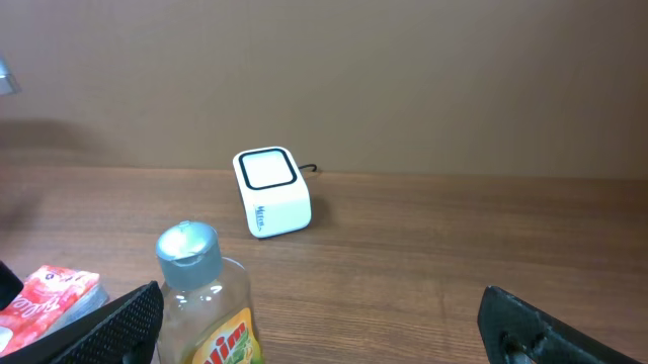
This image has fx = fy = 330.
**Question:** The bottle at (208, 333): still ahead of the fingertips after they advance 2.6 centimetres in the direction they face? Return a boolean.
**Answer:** True

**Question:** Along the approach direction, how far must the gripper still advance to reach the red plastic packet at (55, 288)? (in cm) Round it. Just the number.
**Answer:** 9

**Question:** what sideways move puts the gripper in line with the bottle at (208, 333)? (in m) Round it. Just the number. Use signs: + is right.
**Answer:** -0.06

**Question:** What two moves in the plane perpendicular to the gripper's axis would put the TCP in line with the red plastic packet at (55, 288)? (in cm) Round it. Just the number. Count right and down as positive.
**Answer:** -18, 8

